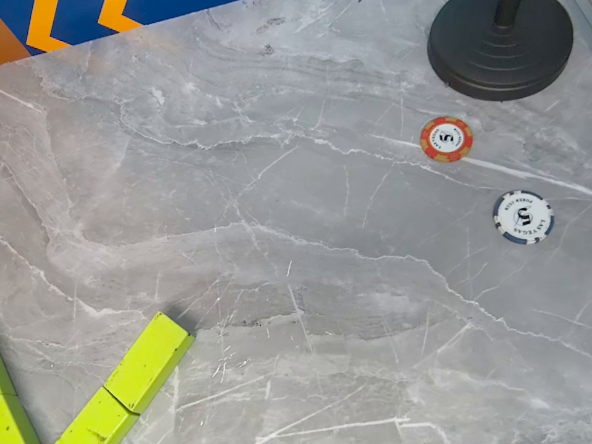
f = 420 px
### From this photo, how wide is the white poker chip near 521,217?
0.040 meters

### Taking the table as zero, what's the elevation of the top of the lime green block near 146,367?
0.016 meters

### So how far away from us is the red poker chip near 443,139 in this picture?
0.335 meters

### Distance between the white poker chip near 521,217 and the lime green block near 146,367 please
0.284 meters

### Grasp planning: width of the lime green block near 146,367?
0.033 meters

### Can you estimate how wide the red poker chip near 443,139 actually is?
0.041 meters

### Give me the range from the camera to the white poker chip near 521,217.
0.299 meters

